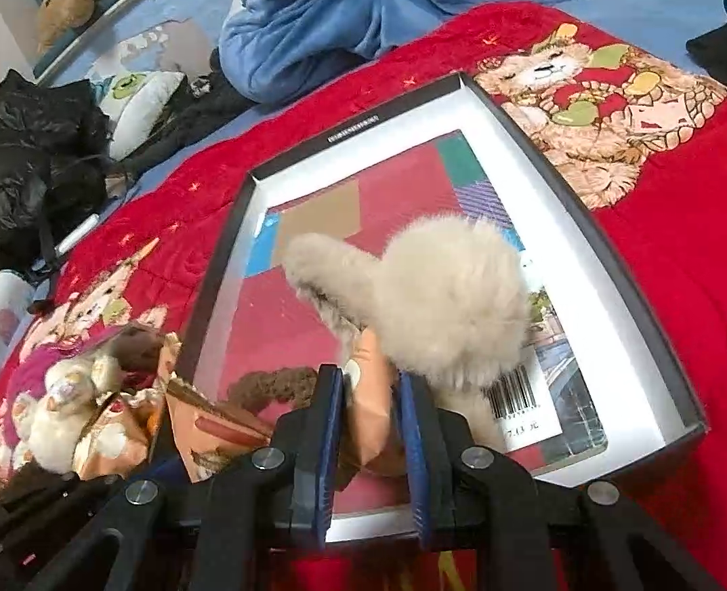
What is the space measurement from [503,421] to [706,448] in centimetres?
7.8

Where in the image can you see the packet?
(370, 355)

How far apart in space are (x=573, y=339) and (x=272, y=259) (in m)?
0.214

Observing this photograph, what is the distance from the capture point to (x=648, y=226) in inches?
6.54

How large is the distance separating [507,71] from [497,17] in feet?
0.678

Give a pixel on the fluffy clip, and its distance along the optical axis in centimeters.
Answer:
(441, 294), 10.7 centimeters

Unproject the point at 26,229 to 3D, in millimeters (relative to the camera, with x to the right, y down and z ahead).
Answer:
(-787, -139, 725)

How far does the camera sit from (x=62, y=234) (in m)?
0.794

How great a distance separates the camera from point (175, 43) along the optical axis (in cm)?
100.6

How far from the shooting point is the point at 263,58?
2.073ft

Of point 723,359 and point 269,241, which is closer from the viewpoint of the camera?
point 723,359

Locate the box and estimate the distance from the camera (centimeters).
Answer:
(610, 301), 14.2 centimeters

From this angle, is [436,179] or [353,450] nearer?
[353,450]

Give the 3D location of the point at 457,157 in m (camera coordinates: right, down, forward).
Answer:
(0.066, -0.096, 0.275)

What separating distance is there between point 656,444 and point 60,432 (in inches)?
10.72

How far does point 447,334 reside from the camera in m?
0.105

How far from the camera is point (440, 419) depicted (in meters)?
0.097

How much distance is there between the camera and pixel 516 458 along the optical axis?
0.130 metres

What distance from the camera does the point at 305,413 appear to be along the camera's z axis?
0.102m
